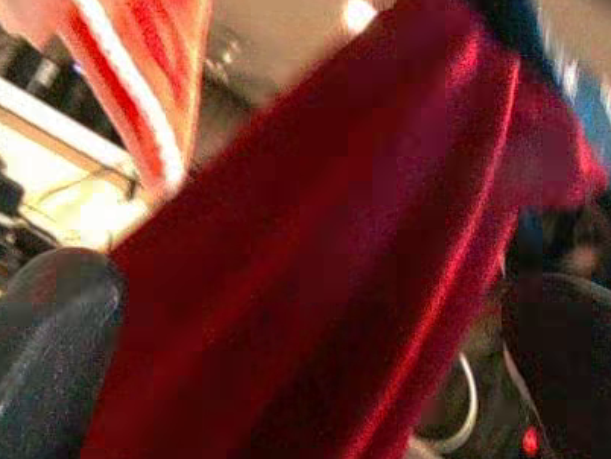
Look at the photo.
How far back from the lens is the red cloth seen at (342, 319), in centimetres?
approx. 12.1 centimetres
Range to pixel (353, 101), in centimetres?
approx. 13.1 centimetres
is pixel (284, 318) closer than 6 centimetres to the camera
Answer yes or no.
no
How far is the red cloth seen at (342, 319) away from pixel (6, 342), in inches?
approx. 2.7 inches
